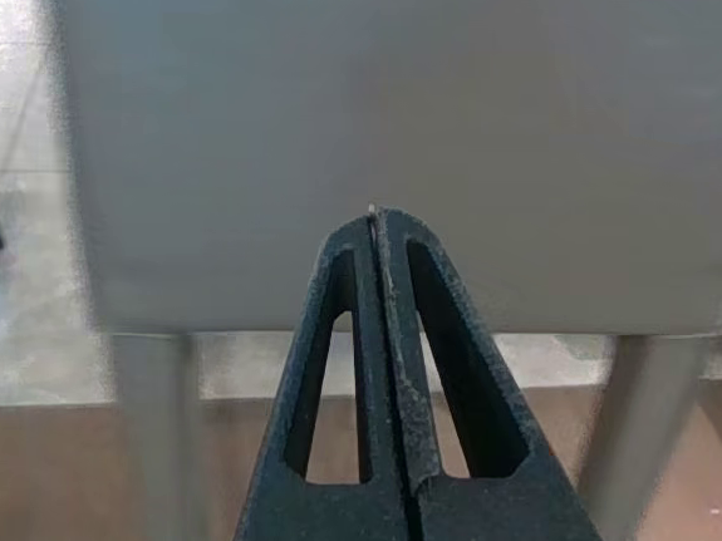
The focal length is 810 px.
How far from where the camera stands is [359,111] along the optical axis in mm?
383

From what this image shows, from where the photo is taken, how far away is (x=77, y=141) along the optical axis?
378mm

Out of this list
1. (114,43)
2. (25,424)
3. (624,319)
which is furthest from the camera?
(25,424)

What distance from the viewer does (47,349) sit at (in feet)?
3.856

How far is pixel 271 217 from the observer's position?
16.39 inches

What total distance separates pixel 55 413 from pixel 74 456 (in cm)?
8.3

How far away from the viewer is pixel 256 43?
357 millimetres

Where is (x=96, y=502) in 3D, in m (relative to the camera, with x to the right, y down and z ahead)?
(-0.329, 0.288, 0.985)

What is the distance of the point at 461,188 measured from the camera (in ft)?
1.373

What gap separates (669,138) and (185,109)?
0.240 m

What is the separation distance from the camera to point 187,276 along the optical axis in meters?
0.434

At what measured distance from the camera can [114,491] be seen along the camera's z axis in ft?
3.281

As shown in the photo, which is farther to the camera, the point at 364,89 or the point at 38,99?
the point at 38,99

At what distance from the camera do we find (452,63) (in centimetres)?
37.4

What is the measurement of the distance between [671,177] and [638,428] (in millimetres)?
210

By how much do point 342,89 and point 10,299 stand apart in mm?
1038

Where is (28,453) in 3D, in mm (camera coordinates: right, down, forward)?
(-434, 239, 1030)

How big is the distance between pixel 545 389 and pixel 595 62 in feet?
2.896

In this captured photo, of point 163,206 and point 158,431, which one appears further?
point 158,431

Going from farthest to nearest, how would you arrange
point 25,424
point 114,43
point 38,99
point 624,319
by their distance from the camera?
1. point 38,99
2. point 25,424
3. point 624,319
4. point 114,43

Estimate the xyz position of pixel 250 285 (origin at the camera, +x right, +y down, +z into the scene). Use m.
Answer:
(-0.061, 0.008, 0.442)

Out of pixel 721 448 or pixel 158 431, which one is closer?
pixel 158 431

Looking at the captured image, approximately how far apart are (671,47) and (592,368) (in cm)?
92.7
